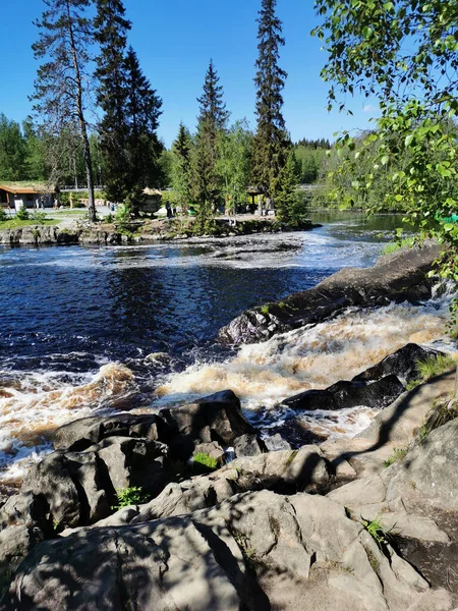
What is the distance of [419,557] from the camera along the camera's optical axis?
407 centimetres

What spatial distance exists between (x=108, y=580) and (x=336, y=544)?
234 centimetres

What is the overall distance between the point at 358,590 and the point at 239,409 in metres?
5.86

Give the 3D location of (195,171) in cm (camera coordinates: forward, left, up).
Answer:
(4994, 429, 1736)

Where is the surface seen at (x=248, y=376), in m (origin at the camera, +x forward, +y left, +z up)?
(12.12, -0.62, -2.23)

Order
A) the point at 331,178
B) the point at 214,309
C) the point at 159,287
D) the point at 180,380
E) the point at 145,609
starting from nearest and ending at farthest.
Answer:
the point at 145,609
the point at 331,178
the point at 180,380
the point at 214,309
the point at 159,287

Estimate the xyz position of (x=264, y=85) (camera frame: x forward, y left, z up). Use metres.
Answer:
(56.56, -5.16, 32.37)

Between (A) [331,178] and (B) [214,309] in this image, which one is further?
(B) [214,309]

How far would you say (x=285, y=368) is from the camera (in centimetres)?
1283

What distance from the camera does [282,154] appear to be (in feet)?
188

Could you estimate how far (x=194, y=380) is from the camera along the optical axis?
11.9 meters

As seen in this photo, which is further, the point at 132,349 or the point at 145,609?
the point at 132,349

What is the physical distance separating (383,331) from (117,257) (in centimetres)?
2540

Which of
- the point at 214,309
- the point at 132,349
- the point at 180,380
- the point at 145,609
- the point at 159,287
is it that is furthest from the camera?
the point at 159,287

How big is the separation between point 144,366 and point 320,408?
19.6 feet

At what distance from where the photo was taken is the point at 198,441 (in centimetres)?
855

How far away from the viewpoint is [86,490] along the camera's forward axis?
6.38m

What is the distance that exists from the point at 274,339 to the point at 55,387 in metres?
7.49

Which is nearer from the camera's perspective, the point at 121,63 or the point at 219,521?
the point at 219,521

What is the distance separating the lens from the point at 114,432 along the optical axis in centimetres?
808

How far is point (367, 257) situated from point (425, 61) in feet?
88.8

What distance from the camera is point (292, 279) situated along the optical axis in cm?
2330

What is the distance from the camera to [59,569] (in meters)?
3.32
